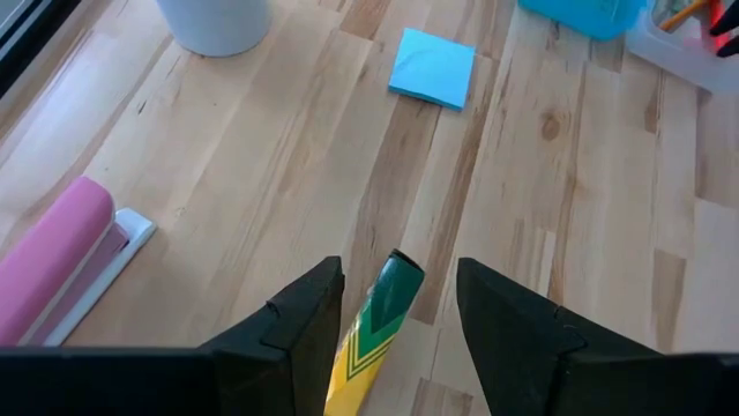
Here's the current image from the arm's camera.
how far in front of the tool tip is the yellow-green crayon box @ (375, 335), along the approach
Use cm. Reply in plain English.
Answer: 9.4 cm or so.
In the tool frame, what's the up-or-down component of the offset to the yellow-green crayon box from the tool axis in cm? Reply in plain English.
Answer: It's 9.5 cm down.
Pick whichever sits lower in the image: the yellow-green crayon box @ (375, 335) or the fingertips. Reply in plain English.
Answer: The yellow-green crayon box @ (375, 335) is lower in the image.
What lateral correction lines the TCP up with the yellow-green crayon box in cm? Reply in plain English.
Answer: About 0.8 cm to the left.
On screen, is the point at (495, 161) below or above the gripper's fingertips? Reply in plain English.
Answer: In the image, the point at (495, 161) is above the gripper's fingertips.
